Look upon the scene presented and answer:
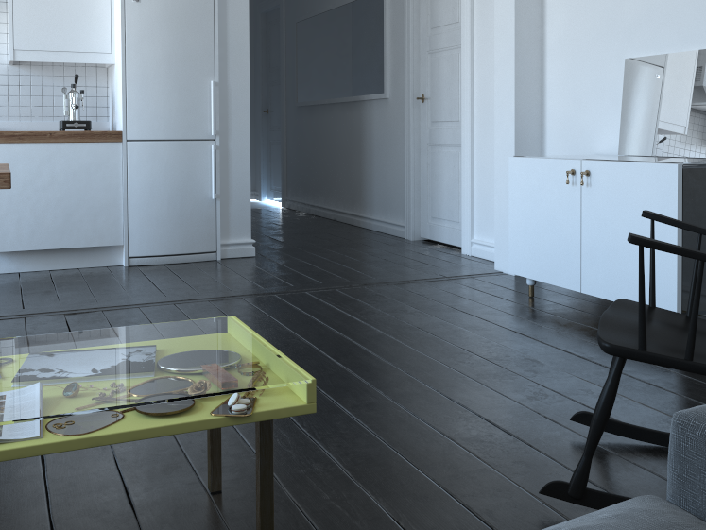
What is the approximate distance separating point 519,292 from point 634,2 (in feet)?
5.37

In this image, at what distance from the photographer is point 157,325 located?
13.9 feet

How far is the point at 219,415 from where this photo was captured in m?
1.55

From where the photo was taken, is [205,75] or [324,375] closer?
[324,375]

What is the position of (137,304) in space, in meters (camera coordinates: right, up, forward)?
(-1.08, -0.19, 4.28)

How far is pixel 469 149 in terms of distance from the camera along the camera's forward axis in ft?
18.6

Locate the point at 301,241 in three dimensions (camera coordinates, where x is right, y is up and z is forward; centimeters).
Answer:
(-40, 19, 664)

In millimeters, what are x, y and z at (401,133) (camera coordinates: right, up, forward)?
(392, 1070, 6713)

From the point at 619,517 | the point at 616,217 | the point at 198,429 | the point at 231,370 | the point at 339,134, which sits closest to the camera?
the point at 619,517

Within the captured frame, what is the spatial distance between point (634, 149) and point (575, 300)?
826 mm

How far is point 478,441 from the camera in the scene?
2383 millimetres

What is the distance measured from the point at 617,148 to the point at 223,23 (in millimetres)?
2798

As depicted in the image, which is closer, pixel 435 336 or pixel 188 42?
pixel 435 336

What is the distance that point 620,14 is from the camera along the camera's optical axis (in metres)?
4.19

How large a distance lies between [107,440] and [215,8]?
4.48 meters

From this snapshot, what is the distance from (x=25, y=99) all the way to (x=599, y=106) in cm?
385

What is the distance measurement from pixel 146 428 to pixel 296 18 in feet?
26.2

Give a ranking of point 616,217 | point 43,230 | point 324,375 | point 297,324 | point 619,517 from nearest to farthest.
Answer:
point 619,517
point 324,375
point 616,217
point 297,324
point 43,230

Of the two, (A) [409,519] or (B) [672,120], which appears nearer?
(A) [409,519]

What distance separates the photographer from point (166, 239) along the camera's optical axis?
5.54 meters

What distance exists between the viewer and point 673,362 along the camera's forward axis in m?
1.82

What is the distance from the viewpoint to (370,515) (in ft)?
6.43

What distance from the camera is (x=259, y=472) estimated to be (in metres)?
1.67
